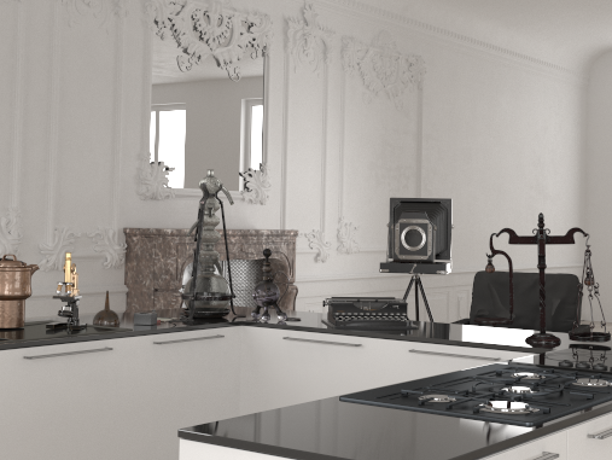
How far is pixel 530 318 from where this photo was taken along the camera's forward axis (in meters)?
7.93

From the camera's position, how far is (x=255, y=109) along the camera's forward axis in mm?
9181

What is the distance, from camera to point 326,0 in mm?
9916

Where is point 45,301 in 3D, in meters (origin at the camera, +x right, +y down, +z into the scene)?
(-1.78, 0.48, 7.44)

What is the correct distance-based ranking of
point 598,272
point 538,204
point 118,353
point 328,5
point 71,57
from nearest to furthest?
point 118,353 → point 71,57 → point 328,5 → point 538,204 → point 598,272

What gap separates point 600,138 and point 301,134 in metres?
6.64

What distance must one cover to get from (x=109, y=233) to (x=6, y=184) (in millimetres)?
957

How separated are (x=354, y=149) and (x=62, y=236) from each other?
367cm

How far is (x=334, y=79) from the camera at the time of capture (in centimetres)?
1009

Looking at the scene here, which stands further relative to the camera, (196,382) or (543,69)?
(543,69)

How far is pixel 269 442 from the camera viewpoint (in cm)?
211

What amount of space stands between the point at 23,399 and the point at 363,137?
711 cm

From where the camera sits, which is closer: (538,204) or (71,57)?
(71,57)

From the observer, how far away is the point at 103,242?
784 cm

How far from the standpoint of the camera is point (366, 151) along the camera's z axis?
10.5 meters

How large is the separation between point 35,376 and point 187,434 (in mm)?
1690

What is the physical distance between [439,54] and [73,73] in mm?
5180

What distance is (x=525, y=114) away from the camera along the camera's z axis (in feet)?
43.9

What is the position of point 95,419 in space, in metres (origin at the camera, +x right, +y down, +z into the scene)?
(-0.77, 0.69, 3.99)

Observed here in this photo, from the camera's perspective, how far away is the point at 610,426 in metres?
2.59

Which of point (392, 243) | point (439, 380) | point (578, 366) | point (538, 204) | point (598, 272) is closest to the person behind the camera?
point (439, 380)

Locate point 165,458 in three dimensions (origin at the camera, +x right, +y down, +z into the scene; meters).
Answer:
(-0.55, 0.90, 4.28)

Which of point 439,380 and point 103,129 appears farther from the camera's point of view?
point 103,129
